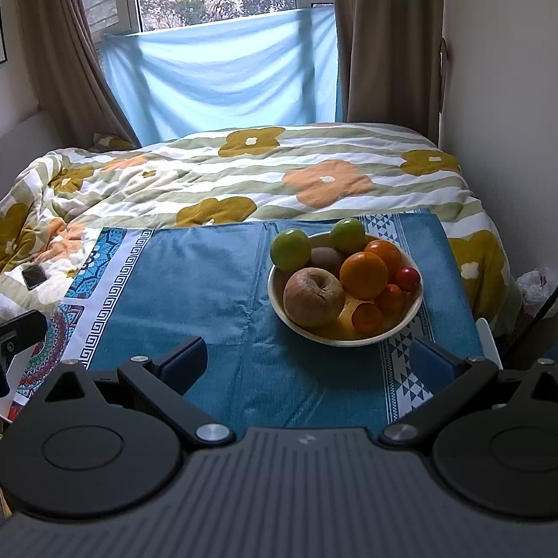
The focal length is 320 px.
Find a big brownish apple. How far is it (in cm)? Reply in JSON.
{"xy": [313, 297], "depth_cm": 34.9}
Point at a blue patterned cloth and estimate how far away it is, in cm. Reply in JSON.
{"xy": [198, 292], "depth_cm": 45.9}
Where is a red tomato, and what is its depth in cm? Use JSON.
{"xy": [407, 278], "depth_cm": 39.2}
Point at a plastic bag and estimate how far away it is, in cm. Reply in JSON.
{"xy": [540, 290], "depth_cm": 73.8}
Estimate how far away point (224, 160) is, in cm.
122.2
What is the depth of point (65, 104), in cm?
129.9
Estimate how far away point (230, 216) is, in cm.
92.9
